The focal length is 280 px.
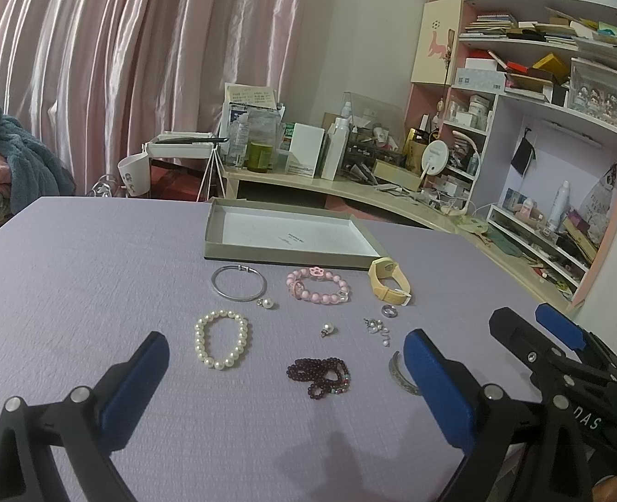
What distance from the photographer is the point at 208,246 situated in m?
0.375

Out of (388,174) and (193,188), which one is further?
(388,174)

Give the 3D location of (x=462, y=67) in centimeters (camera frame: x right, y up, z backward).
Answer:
(75.5, 87.2, -99.1)

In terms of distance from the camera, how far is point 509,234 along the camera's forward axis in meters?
0.885

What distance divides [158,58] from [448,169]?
1.345 metres

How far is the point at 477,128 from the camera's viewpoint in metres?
0.972

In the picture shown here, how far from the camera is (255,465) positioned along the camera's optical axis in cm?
16.1

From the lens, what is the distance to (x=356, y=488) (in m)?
0.156

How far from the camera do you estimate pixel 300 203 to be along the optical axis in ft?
3.301

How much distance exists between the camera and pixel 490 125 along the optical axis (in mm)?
874

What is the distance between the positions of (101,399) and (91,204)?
1.898 ft

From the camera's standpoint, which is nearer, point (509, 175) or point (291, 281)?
point (291, 281)

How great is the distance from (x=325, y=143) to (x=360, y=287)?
29.33 inches

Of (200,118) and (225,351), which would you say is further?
(200,118)

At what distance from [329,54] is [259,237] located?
1.098 meters

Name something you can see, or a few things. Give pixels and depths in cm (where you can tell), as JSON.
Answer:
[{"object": "pink bead bracelet", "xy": [318, 285]}, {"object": "yellow watch", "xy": [390, 281]}, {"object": "white pearl bracelet", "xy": [223, 338]}, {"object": "silver bangle", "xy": [239, 283]}, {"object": "empty grey tray", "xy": [215, 250], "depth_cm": 37.9}, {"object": "dark red bead bracelet", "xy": [320, 376]}]

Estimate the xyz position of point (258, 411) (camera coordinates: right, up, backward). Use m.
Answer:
(-0.040, -0.133, -0.206)

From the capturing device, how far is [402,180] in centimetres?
117.7
